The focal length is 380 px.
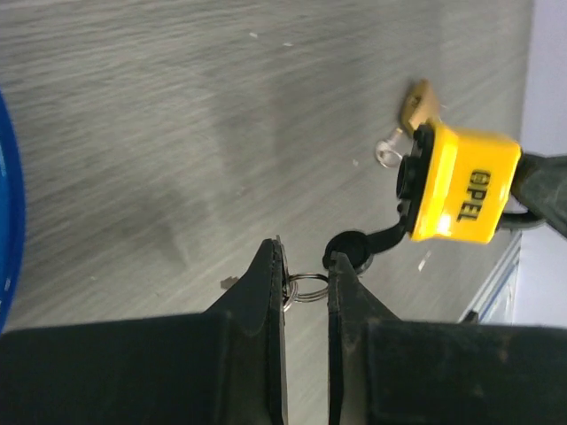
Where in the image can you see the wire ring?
(303, 284)

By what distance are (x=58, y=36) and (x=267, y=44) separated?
88mm

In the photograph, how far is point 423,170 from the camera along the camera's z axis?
5.68 inches

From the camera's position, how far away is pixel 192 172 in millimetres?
171

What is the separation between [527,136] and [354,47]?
0.438 metres

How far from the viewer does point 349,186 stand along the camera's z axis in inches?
9.96

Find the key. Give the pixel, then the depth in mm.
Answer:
(388, 151), 276 mm

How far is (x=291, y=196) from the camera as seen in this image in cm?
21.8

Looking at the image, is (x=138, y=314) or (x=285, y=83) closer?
(x=138, y=314)

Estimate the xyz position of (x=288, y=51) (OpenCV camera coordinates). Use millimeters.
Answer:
(3, -81, 193)

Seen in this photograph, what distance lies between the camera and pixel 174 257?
0.572 feet

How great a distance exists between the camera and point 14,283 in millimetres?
129

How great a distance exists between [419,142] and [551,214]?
61 millimetres

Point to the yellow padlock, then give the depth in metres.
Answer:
(462,190), 0.141 metres

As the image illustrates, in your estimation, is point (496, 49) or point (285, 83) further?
point (496, 49)

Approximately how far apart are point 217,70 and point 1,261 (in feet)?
0.347

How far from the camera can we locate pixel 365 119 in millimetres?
249

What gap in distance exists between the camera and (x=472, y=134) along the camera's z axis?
14.1 centimetres

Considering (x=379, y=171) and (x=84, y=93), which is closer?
(x=84, y=93)

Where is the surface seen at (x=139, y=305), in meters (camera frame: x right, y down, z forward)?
(-0.061, 0.040, 0.169)
